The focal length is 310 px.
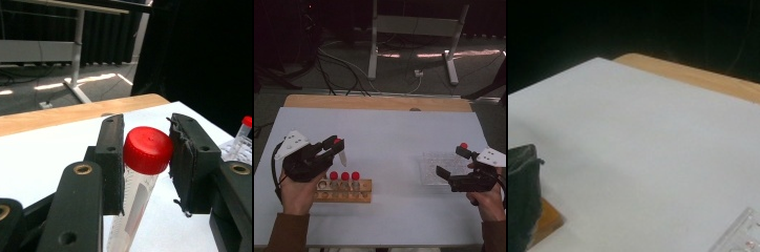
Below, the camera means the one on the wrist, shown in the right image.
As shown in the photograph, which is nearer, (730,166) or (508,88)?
(730,166)

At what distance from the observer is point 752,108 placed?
0.452 meters

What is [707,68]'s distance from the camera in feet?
5.544

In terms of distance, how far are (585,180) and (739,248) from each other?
225 mm

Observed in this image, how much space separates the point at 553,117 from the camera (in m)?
0.520

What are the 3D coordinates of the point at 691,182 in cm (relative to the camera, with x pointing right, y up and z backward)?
(6.5, -6.3, -34.3)

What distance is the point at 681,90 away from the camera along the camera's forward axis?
0.535m

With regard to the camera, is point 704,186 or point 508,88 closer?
point 704,186

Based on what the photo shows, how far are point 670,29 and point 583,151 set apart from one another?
1.387 metres

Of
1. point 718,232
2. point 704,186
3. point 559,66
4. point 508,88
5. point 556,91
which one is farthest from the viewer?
point 559,66

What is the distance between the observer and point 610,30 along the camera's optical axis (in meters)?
1.431

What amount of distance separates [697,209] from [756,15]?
1.411 meters

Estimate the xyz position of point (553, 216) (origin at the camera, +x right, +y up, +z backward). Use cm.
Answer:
(-8.0, -9.1, -31.6)

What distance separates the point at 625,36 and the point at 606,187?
126.2 cm

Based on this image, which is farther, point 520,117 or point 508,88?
point 508,88

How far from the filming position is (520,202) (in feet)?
0.254

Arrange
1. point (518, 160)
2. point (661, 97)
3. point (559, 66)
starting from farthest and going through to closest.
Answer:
point (559, 66) > point (661, 97) > point (518, 160)

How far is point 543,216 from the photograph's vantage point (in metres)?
0.317

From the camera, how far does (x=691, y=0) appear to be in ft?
5.039

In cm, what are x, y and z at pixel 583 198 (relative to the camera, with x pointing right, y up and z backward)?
(-5.6, -8.0, -35.1)

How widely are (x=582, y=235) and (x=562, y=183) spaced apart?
0.291 feet

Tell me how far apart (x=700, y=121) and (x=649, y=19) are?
51.83 inches

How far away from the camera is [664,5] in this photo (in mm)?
1611
